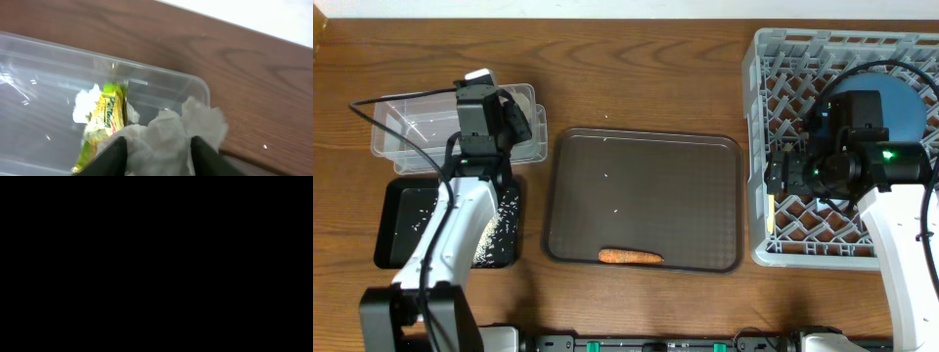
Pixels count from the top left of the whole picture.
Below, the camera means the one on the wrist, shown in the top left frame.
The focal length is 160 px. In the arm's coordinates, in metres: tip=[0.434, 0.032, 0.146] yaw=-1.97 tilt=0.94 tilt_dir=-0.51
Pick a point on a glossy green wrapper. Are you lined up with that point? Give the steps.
Glossy green wrapper: at (105, 117)
Spot straight below the gripper: (141, 158)
Offset right in the image ≈ -0.049 m
Offset up in the image ≈ 0.042 m
Image right, in the arm's axes = (cos(yaw), sin(yaw)) = (cos(-1.97), sin(-1.97)) = (-0.389, -0.921)
Image up, in the arm's axes = (-sin(yaw), cos(yaw)) = (0.921, -0.389)
Move = offset right × image right + offset up × image up = -0.049 × (-0.389, -0.921) + 0.042 × (0.921, -0.389) = (0.058, 0.029) m
Goal = tip + move = (0.434, 0.032) + (0.058, 0.029) = (0.492, 0.061) m
Length of the move = √(0.058² + 0.029²) = 0.065 m
Lined up (within 0.02 m)? 0.065 ≥ 0.02, so no
